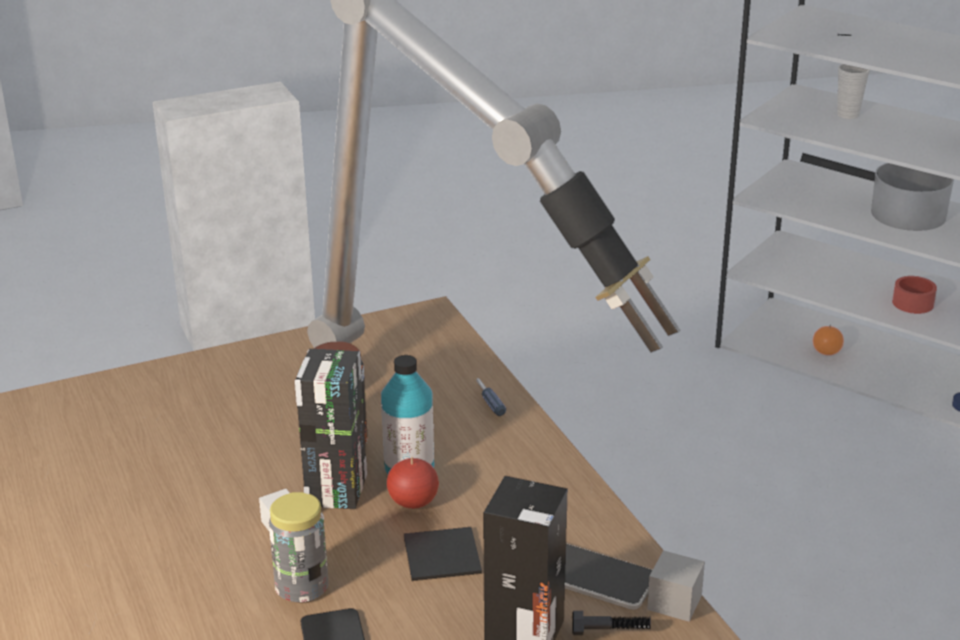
Between the bottle at (407, 415) and the box at (524, 560), the one that comes first in depth is the box.
Between the spot at pixel (760, 521) and the spot at pixel (7, 68), the one that comes first in depth is the spot at pixel (760, 521).
From the lens, the tile at (442, 553) is about six feet away.
The camera is separated from the spot at pixel (302, 456) by six feet.
From the viewpoint of this photo, the phone at (606, 577) is six feet away.
When the spot at pixel (523, 181) and the spot at pixel (254, 519) are compared by camera distance, the farther is the spot at pixel (523, 181).
